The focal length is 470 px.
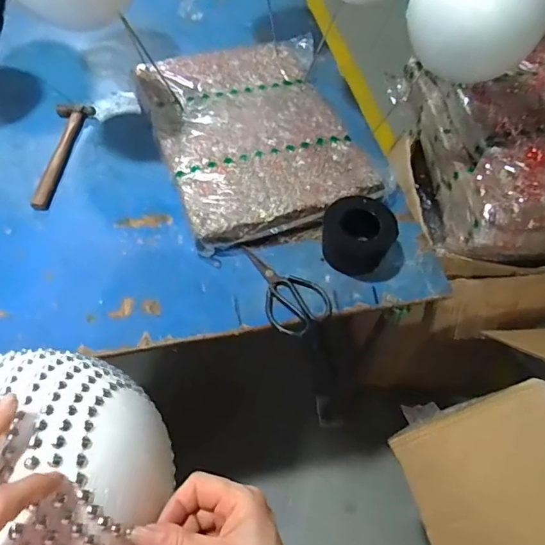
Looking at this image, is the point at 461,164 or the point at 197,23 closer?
the point at 461,164

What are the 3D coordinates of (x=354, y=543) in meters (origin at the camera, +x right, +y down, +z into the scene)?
(0.232, 0.762, 1.312)

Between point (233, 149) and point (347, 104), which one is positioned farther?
point (347, 104)

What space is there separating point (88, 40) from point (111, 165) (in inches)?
20.34

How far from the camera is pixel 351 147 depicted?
898 millimetres

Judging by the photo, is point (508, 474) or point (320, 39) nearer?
point (508, 474)

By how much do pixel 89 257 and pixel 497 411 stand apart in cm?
72.1

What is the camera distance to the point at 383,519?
127.2cm

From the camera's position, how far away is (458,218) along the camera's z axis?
2.828ft

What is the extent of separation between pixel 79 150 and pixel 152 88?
0.204 m

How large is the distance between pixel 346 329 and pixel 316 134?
61.0cm

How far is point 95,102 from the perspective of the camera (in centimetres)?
102.3

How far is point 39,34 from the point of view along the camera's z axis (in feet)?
3.902

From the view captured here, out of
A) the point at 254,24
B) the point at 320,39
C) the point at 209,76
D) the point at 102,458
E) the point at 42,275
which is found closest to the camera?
the point at 102,458

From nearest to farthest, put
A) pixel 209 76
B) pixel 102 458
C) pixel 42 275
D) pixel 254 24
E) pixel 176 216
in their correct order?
pixel 102 458 → pixel 42 275 → pixel 176 216 → pixel 209 76 → pixel 254 24

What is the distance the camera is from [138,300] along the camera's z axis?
0.736 metres

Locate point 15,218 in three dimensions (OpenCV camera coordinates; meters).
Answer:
(-0.452, -0.094, 0.822)

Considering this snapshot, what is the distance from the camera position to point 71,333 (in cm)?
69.5

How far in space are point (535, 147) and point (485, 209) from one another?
0.578 ft

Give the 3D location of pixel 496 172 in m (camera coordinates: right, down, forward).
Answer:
(0.377, -0.168, 0.784)

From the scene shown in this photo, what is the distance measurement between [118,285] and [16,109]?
52.8 centimetres

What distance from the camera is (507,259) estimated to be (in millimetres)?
876

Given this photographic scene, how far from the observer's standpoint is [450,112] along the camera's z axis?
93.7 cm
